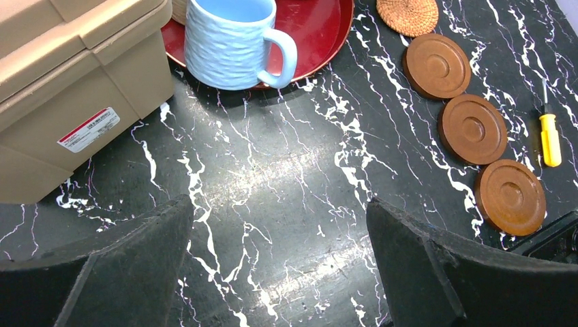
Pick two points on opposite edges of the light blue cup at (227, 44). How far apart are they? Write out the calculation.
True size: about 12.1 cm
Edges: (185, 44), (295, 44)
Apparent size = 295 - 185 = 110 px
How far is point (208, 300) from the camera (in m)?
0.33
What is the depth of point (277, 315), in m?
0.34
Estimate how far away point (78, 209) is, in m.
0.32
